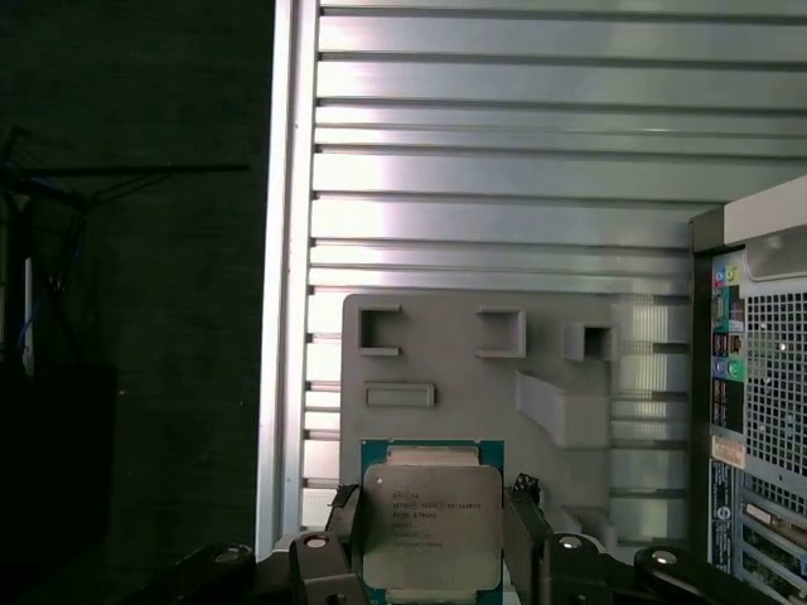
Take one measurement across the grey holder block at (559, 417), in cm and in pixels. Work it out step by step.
Physical span ~ 2.9 cm
Edges: (553, 442), (567, 392)
Span in pixels = sqrt((567 - 553)**2 + (442 - 392)**2) = 52 px
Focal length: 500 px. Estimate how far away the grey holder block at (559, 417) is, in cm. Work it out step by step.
Distance = focal length * physical span / span in pixels = 500 * 2.9 / 52 = 27.9 cm
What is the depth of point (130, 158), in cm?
128.3
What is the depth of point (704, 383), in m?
0.390
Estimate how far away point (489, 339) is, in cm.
40.5
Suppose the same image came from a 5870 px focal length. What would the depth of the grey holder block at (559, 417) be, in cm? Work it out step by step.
Distance = focal length * physical span / span in pixels = 5870 * 2.9 / 52 = 327.4 cm
